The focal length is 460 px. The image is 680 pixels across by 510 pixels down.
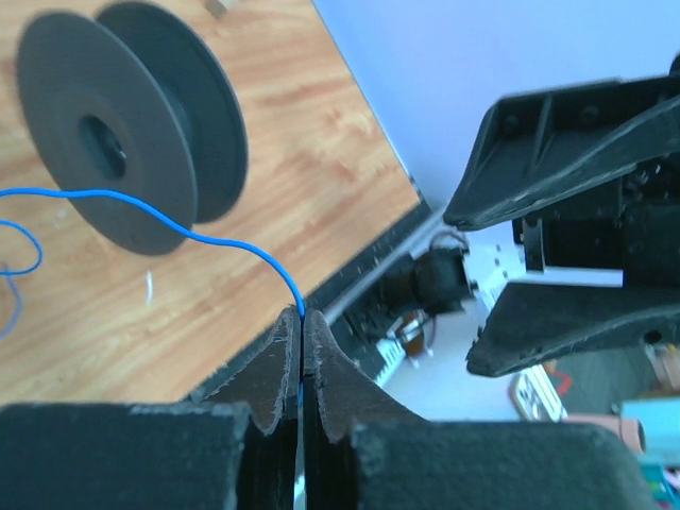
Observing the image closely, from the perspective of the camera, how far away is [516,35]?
0.753m

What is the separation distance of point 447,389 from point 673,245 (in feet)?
1.926

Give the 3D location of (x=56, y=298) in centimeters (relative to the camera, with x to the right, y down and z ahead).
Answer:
(-25.1, 3.8, 38.8)

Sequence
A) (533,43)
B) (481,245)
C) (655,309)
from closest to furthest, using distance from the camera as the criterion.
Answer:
1. (655,309)
2. (481,245)
3. (533,43)

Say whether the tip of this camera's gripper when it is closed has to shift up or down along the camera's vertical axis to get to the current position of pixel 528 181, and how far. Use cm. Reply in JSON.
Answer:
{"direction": "up", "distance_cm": 4.5}

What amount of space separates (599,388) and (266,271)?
3.456 meters

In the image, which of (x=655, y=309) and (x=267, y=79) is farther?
(x=267, y=79)

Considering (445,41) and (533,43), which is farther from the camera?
(445,41)

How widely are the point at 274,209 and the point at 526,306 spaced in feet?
1.407

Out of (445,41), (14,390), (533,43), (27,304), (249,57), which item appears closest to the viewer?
(14,390)

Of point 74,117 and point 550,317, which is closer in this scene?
point 550,317

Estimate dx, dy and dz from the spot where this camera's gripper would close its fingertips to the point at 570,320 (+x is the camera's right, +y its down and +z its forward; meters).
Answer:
(0.112, 0.009, 0.057)

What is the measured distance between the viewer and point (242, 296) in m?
0.530

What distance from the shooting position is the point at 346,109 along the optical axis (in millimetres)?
789

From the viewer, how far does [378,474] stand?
0.031m

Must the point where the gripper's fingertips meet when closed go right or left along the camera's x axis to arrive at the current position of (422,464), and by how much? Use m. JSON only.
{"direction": "right", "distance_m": 0.018}

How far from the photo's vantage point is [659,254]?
0.211 m

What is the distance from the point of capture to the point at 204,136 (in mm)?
363

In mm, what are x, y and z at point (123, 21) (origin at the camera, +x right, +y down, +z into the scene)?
(-166, -179, 339)

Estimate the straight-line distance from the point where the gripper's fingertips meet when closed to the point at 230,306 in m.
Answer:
0.384

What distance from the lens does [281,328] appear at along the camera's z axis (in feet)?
0.386

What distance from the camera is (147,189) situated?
1.134 ft

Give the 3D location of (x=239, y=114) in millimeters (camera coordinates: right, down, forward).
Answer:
(-77, -108, 347)

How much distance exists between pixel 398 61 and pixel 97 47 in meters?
0.666

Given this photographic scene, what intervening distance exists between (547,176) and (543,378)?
94.2 cm

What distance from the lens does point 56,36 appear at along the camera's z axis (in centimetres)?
31.2

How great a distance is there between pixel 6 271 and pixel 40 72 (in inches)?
6.54
